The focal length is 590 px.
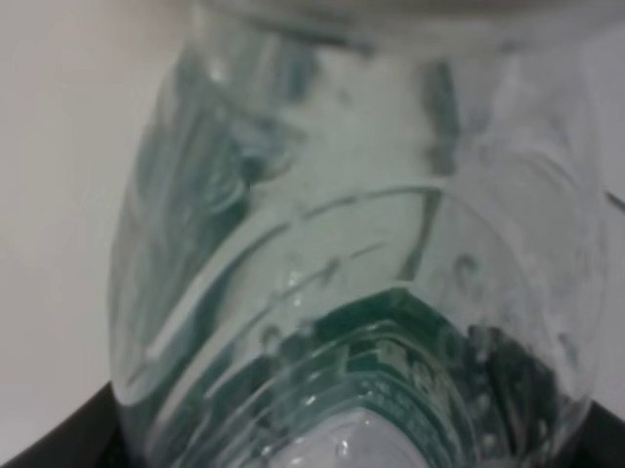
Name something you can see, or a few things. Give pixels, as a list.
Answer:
- clear bottle (361, 293)

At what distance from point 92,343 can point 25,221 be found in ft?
0.28

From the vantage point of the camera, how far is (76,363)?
10.24 inches

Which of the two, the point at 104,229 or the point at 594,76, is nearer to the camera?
the point at 104,229

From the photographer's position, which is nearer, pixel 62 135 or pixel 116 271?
pixel 62 135

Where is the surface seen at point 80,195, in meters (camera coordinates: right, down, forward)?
(-0.078, -0.013, 0.199)

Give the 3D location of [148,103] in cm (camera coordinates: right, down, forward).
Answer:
(-5.4, -4.2, 19.3)

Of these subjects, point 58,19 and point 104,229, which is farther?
point 104,229

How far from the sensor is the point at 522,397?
0.314 ft

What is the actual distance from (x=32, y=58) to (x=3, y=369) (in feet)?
0.43

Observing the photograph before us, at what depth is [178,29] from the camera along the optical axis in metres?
0.18

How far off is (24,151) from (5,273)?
48 mm

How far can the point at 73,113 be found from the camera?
0.578ft

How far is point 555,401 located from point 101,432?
65 millimetres

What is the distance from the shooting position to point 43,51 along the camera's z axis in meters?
0.16

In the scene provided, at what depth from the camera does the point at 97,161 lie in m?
0.19

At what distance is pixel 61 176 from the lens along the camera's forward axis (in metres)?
0.19

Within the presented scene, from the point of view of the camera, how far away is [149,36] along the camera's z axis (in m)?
0.18
